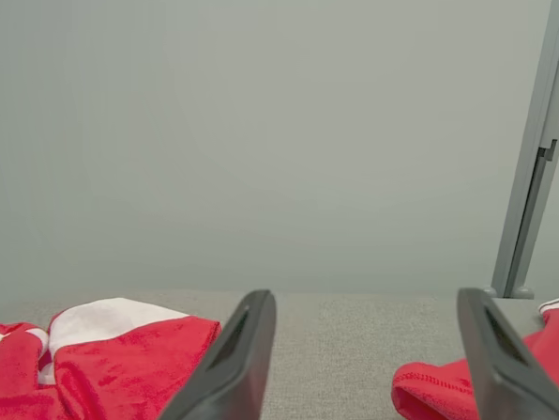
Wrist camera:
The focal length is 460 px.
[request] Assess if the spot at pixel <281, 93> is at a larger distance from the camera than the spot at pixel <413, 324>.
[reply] yes
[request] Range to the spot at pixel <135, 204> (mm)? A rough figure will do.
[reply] 766 millimetres
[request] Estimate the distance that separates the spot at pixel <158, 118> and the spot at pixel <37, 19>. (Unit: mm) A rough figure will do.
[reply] 183 millimetres
